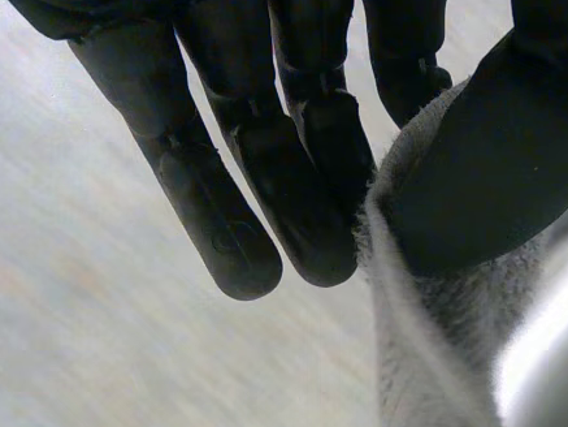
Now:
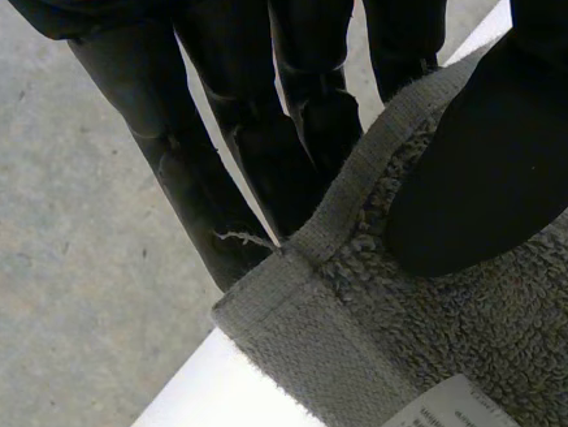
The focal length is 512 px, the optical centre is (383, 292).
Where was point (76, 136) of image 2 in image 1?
[263, 352]
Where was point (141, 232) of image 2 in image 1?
out of view
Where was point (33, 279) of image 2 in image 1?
out of view
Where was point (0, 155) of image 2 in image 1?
[210, 370]
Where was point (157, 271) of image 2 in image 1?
out of view
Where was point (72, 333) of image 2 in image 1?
out of view
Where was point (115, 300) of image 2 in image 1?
out of view
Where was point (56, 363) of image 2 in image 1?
out of view
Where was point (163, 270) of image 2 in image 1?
out of view
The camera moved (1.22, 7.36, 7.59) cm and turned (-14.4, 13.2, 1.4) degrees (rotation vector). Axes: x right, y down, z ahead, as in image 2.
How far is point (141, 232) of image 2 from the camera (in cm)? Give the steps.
Match in image 1: out of view, so can't triangulate
Depth by eye ≈ 48.9 cm
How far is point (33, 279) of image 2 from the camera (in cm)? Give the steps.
Match in image 1: out of view, so can't triangulate
Depth by eye ≈ 44.7 cm
